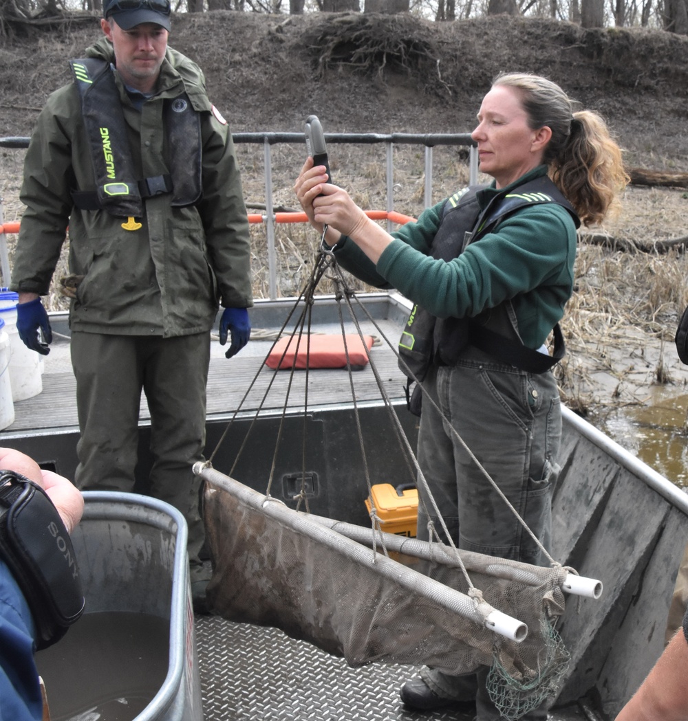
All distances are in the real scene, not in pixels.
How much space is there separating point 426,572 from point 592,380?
17.6 feet

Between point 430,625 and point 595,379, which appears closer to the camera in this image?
point 430,625

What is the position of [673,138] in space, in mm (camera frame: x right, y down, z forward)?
(7450, -5029, 17672)

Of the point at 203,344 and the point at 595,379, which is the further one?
the point at 595,379

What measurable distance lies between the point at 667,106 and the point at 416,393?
1914 cm

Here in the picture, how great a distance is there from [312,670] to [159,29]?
2384 mm

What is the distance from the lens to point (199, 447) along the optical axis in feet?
10.3

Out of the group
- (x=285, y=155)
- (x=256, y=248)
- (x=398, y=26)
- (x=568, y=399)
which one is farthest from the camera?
(x=398, y=26)

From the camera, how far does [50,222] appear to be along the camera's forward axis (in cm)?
292

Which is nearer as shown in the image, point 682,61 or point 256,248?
point 256,248

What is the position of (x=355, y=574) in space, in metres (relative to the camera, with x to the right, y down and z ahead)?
(0.03, 0.58, 2.11)

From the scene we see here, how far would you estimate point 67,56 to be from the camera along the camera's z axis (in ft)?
59.1

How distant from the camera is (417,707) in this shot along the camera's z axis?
102 inches

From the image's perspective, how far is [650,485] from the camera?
106 inches

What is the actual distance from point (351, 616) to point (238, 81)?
698 inches

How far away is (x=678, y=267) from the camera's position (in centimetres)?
868

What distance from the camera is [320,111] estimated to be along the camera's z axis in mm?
17688

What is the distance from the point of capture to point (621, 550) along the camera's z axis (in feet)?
9.12

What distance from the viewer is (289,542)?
7.59 ft

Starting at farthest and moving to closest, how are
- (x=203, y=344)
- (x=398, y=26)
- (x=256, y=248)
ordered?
(x=398, y=26)
(x=256, y=248)
(x=203, y=344)

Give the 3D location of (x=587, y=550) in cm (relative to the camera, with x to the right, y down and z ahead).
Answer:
(92, 72, 296)

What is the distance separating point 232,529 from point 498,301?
44.4 inches

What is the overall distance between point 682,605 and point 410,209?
35.4 ft
